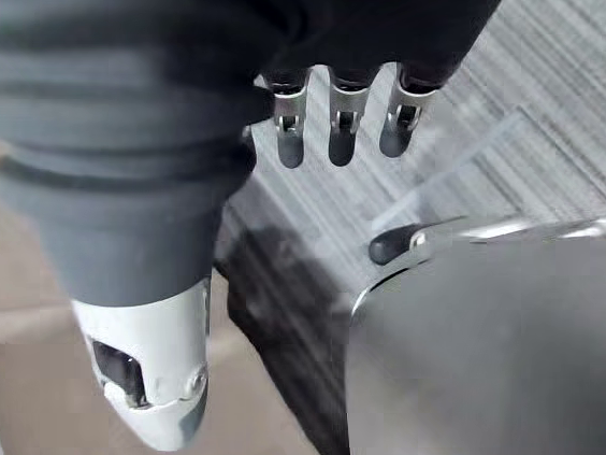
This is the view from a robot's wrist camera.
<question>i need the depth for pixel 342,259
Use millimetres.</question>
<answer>about 661 mm</answer>
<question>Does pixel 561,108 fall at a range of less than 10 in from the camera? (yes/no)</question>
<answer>no</answer>
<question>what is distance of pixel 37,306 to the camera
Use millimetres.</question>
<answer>about 315 mm</answer>
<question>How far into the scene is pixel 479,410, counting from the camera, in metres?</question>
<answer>about 0.115 m</answer>
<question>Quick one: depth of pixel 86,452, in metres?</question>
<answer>about 0.261 m</answer>
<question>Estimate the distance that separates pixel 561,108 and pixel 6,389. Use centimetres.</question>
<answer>about 84.7 cm</answer>
